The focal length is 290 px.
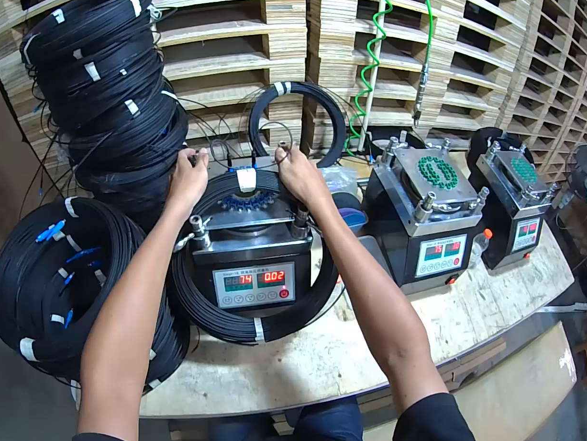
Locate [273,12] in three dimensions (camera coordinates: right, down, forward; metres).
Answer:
(-0.028, -0.606, 0.705)

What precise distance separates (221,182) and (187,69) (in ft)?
1.78

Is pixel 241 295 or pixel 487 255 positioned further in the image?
pixel 487 255

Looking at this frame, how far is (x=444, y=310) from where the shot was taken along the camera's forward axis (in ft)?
2.29

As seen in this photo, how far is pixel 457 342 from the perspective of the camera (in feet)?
2.11

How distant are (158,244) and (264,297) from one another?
0.27 metres

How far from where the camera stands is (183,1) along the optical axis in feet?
1.94

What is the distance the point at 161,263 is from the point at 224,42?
85.8cm

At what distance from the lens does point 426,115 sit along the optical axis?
43.27 inches

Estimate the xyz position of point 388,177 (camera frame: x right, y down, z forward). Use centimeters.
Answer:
(22.7, -10.0, 66.4)

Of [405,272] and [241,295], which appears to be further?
[405,272]

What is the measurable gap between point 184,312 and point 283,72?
755mm

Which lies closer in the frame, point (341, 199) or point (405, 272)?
point (405, 272)

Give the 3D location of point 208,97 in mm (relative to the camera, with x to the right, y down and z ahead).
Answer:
(-269, -412, 884)

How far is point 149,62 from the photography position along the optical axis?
1.799 feet

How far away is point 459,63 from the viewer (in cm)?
92.8

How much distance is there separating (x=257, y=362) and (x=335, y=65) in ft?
2.91

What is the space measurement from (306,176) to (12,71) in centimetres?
100.6

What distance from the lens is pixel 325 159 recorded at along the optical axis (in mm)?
933

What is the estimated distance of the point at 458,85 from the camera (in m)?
1.15

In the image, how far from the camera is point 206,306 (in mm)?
499
